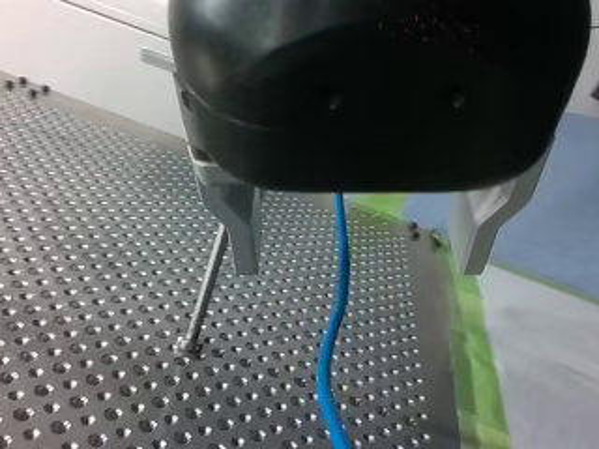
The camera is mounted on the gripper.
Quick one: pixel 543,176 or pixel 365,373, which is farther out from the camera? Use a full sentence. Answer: Of the two, pixel 365,373 and pixel 543,176, the farther is pixel 543,176.
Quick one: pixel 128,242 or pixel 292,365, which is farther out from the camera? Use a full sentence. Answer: Of the two, pixel 292,365 and pixel 128,242, the farther is pixel 128,242.
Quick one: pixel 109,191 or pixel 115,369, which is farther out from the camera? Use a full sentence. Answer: Of the two, pixel 115,369 and pixel 109,191, the farther is pixel 109,191.
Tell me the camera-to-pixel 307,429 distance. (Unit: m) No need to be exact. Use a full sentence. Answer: The z-distance from the camera to pixel 307,429 is 0.35 m.
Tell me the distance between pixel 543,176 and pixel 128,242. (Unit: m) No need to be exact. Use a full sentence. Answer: Pixel 543,176 and pixel 128,242 are 0.79 m apart.
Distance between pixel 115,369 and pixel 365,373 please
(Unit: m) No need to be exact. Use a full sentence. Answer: The distance separating pixel 115,369 and pixel 365,373 is roughly 0.18 m.
